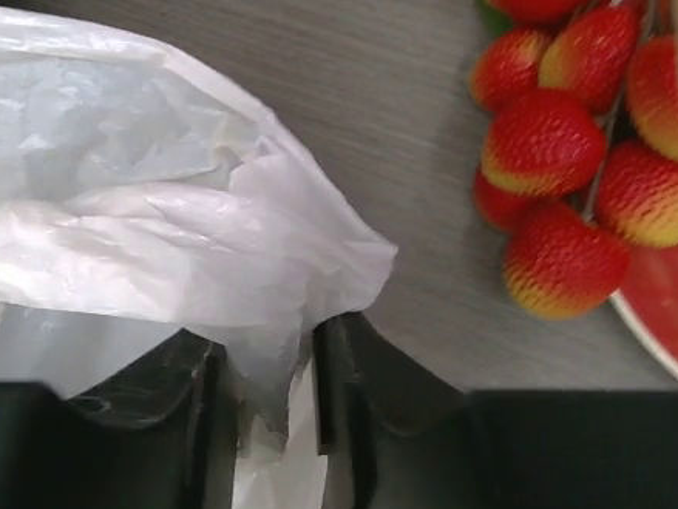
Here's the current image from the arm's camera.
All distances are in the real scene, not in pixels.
spatial distance the point at column 175, row 255 to the point at column 559, row 259 = 13 centimetres
the point at column 559, row 259 depth (from camera) = 20 centimetres
the point at column 586, row 57 distance from lens = 20 centimetres
the point at column 175, row 255 range from camera = 11 centimetres
